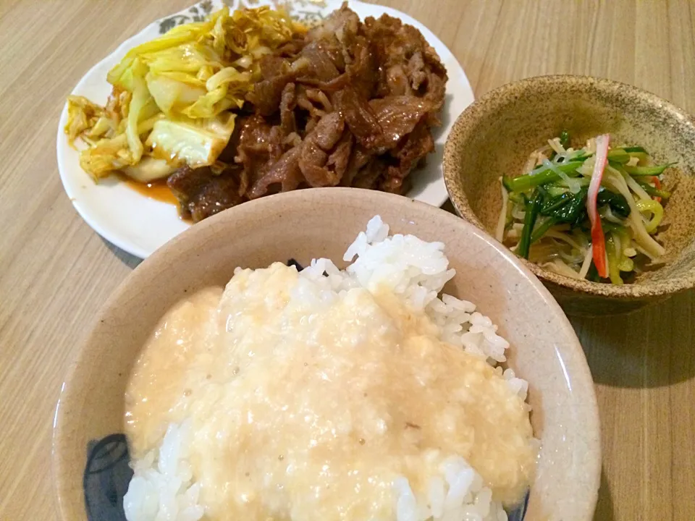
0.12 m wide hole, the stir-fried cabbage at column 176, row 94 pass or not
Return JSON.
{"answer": true}
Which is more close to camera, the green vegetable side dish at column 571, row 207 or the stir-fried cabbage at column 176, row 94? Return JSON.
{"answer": "green vegetable side dish"}
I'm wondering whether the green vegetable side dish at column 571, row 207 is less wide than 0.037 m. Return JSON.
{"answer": false}
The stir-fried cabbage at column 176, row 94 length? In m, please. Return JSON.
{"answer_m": 0.139}
